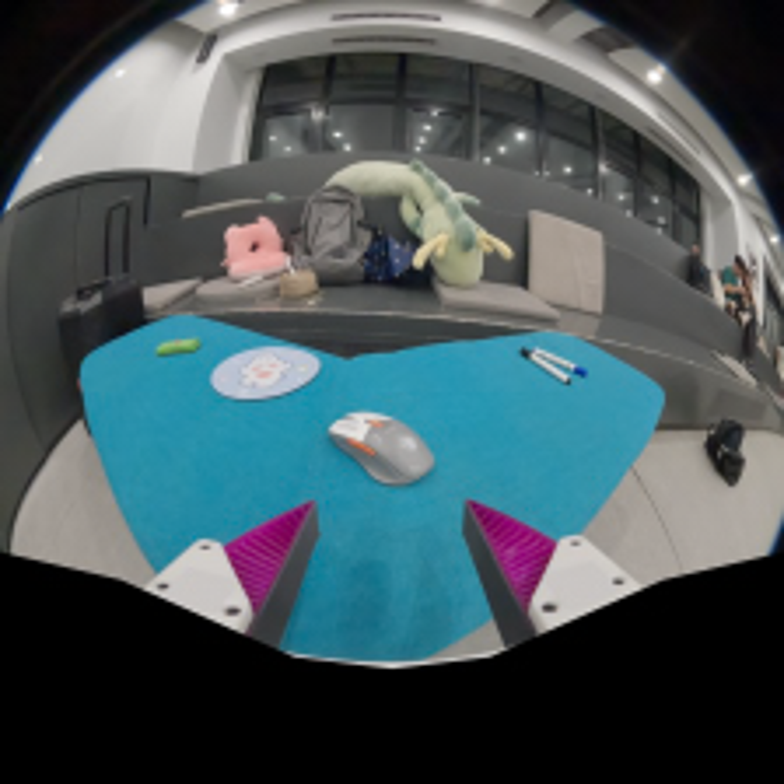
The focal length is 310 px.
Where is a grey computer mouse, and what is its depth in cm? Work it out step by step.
Location: (386, 446)
Edge pixels: (364, 467), (401, 425)
Apparent size = √((401 − 364)² + (467 − 425)²) = 56 px
Physical size ≈ 5.9 cm
Distance = focal length × physical size / apparent size = 310 × 5.9 / 56 = 32.7 cm
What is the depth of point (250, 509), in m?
0.259
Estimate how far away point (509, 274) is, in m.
1.349
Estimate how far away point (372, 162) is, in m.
1.202
